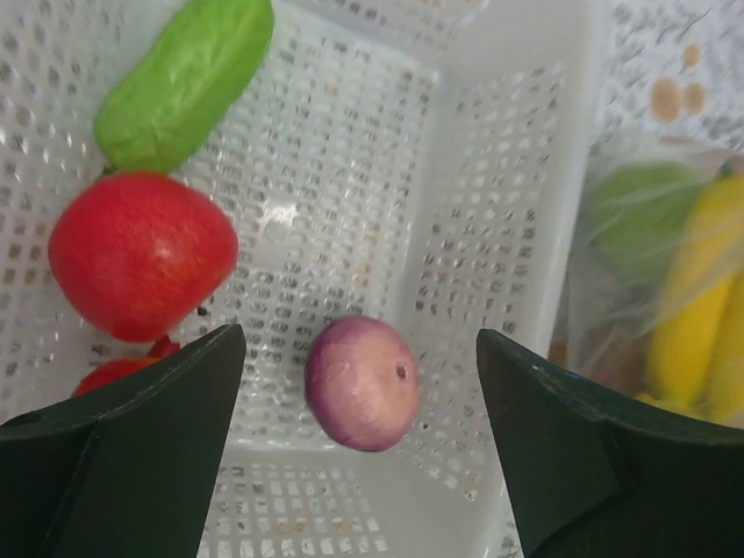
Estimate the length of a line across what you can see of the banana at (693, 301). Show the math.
Physical span: about 14.4 cm
Endpoints: (666, 401), (728, 174)
Apparent span = sqrt((728 - 666)^2 + (401 - 174)^2) = 235 px
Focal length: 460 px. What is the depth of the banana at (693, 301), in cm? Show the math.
Distance = focal length * physical span / apparent span = 460 * 14.4 / 235 = 28.2 cm
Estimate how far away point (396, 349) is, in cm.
25.9
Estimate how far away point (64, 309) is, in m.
0.231
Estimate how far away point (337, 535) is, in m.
0.241
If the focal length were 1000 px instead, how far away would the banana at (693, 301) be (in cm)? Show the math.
Distance = focal length * physical span / apparent span = 1000 * 14.4 / 235 = 61.3 cm
